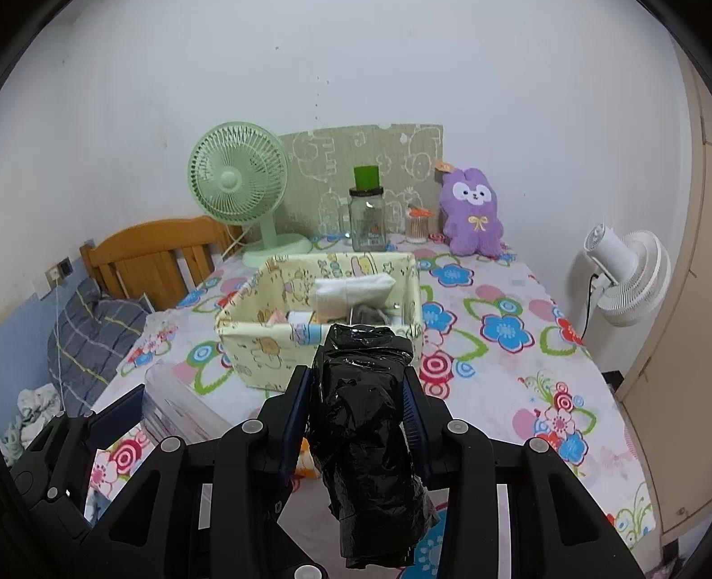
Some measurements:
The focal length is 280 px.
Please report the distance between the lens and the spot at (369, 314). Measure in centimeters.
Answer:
30.6 centimeters
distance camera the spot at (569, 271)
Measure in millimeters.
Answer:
680 millimeters
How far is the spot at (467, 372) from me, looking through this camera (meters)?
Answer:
0.288 meters
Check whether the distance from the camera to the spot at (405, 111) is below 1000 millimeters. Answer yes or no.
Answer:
yes
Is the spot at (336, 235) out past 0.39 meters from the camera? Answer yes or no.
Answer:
yes
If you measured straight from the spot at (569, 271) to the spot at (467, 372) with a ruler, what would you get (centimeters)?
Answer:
68.8 centimeters
